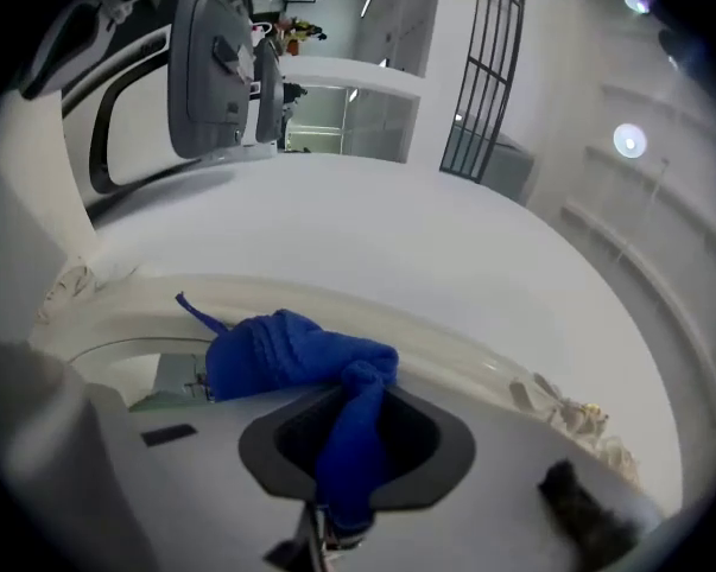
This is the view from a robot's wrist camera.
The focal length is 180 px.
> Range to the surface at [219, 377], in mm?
Roughly 91 millimetres.
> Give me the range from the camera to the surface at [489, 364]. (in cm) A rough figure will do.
Roughly 11 centimetres.
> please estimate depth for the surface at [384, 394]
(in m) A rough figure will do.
Roughly 0.08 metres.
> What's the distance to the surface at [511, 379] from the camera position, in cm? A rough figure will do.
Roughly 10 centimetres.
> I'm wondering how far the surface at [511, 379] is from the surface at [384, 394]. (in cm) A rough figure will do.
Roughly 10 centimetres.
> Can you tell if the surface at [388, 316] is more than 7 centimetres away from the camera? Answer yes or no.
Yes.
